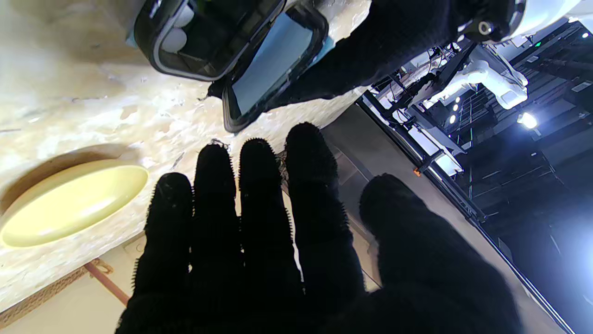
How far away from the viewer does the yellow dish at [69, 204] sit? 0.19 meters
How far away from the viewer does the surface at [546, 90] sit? 3.74 meters
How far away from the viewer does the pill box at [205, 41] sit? 0.14 meters
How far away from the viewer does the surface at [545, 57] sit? 3.65 meters
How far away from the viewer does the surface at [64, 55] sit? 0.11 meters
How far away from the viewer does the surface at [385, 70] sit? 0.17 meters
